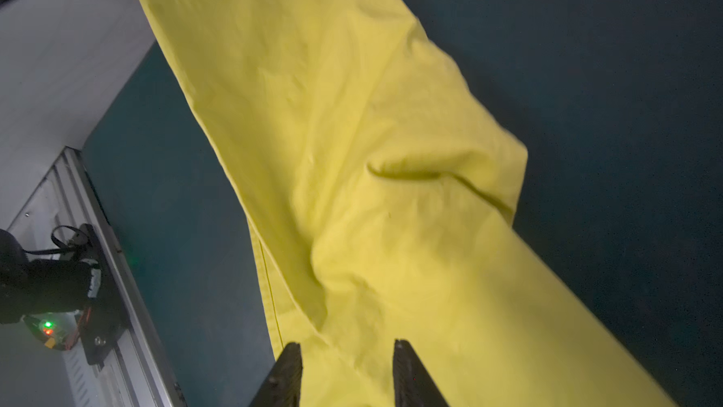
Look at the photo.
Q: Checking: how far is the pants near <366, 176> from my camera right now? Report lengths in mm.
A: 184
Q: Follow the gripper's pointing line: does it get within 40 mm of the pants near <366, 176>?
A: Yep
